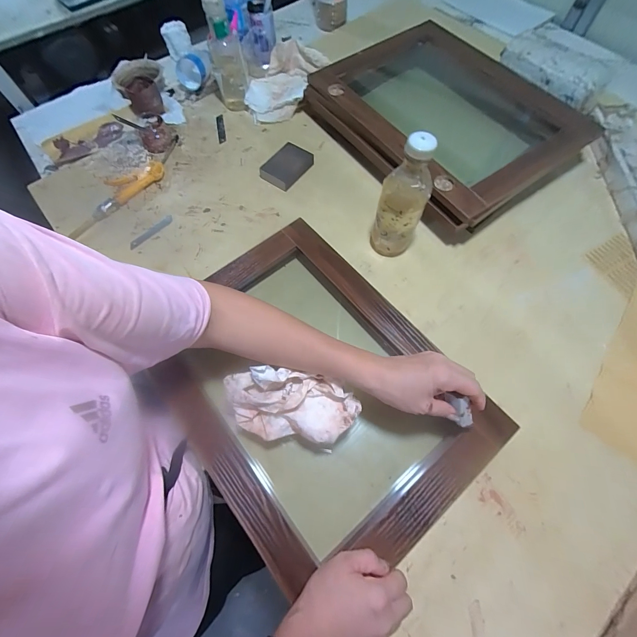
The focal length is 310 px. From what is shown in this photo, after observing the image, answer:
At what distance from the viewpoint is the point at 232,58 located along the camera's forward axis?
2.391ft

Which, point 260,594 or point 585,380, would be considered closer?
point 585,380

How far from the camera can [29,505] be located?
0.590 feet

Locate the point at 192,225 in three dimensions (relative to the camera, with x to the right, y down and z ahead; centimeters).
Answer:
(-25.5, -18.9, 63.3)

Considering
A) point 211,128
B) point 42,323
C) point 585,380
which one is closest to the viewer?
point 42,323

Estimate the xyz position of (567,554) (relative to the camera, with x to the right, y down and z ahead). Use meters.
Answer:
(0.318, 0.301, 0.398)

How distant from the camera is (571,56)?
654 millimetres

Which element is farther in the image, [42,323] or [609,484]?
[609,484]

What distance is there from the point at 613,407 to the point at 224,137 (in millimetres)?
909

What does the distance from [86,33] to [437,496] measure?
1.712m

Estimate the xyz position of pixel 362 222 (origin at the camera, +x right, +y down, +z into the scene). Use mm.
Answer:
(87, -190, 620)

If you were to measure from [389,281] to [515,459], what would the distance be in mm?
333

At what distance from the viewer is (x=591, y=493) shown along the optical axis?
0.424 meters

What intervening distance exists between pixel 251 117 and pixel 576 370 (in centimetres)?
84.7

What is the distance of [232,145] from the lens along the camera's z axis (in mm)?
731

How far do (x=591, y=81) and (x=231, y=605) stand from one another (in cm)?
170.5

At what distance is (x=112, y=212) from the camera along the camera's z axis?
2.143ft

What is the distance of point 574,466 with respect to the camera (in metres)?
0.438

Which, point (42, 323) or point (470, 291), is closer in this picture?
point (42, 323)

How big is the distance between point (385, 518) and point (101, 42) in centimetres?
168.3

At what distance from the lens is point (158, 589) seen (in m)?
0.324

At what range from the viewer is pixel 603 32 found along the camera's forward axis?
82.6 cm

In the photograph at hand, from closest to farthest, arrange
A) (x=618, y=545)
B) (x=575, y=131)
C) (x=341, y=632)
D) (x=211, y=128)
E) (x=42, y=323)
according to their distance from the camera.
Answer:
1. (x=42, y=323)
2. (x=341, y=632)
3. (x=618, y=545)
4. (x=575, y=131)
5. (x=211, y=128)
